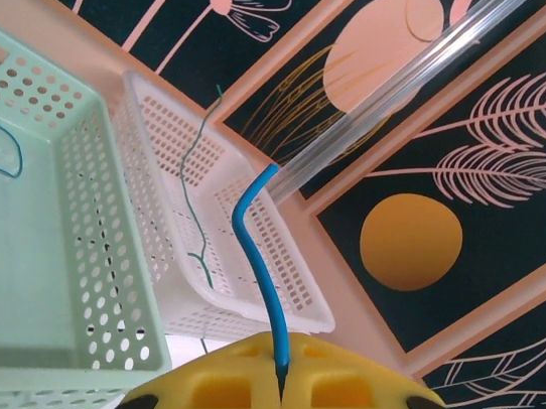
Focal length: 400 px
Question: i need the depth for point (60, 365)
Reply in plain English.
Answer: It's 29 centimetres away.

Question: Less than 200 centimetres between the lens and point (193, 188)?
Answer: Yes.

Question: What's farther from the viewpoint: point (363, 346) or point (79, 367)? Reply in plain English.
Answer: It would be point (363, 346).

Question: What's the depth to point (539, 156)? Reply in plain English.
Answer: About 64 centimetres from the camera.

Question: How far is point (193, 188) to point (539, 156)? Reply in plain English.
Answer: Roughly 56 centimetres in a straight line.

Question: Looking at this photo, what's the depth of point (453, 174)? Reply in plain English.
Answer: Roughly 70 centimetres.

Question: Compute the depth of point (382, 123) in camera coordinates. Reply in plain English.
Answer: I'd estimate 80 centimetres.

